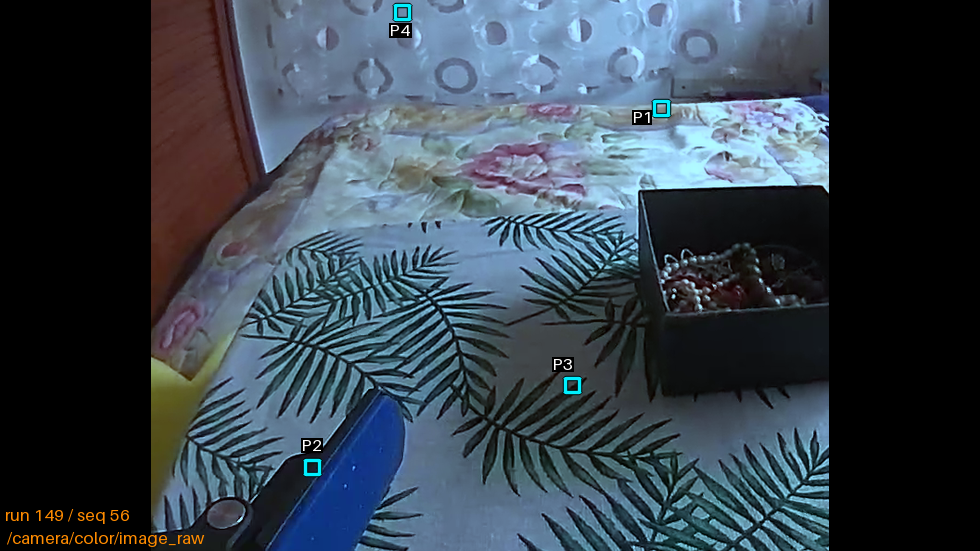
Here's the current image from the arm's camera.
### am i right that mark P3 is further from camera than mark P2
yes

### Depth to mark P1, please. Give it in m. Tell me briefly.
Approximately 1.353 m.

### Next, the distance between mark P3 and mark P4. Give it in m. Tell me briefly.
Roughly 1.971 m.

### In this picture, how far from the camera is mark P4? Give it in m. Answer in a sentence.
It's 1.944 m away.

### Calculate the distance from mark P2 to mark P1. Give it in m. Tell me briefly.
Best guess: 1.417 m.

